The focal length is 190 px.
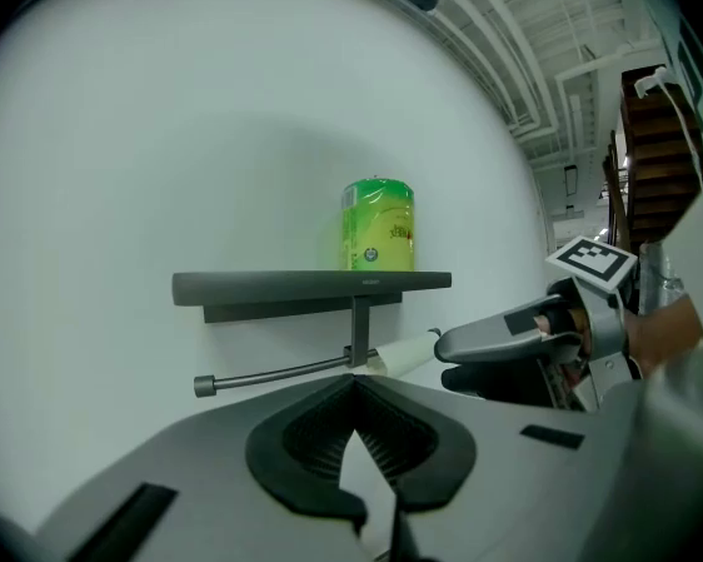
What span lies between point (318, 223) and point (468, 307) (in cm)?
42.3

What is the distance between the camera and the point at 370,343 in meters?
0.280

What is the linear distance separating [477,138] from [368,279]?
0.805 meters

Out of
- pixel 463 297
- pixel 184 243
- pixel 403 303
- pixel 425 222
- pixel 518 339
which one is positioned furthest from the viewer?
pixel 463 297

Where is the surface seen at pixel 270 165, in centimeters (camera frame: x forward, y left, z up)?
(20.2, 9.9, 14.2)

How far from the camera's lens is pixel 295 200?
0.720ft

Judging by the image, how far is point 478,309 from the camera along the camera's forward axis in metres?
0.472

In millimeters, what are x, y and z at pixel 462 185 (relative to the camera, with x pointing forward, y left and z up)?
(432, -294, 256)

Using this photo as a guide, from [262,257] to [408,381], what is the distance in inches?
12.72

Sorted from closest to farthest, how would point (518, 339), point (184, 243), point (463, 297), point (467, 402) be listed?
point (467, 402) → point (518, 339) → point (184, 243) → point (463, 297)

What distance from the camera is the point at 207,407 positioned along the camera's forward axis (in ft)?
0.528

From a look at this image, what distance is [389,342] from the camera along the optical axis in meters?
0.300

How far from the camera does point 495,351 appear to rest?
0.354 ft

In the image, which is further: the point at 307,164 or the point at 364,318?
the point at 307,164

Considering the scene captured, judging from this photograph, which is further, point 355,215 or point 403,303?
point 403,303

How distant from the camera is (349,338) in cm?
25.7

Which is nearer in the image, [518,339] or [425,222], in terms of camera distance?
[518,339]

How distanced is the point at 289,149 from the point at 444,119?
0.499m

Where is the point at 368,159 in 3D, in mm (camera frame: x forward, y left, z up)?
(276, -27, 197)

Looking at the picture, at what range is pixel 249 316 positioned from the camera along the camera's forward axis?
0.192m

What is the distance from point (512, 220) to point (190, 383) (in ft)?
3.681

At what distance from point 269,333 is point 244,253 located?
95 mm

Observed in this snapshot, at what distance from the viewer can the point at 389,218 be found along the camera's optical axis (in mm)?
186
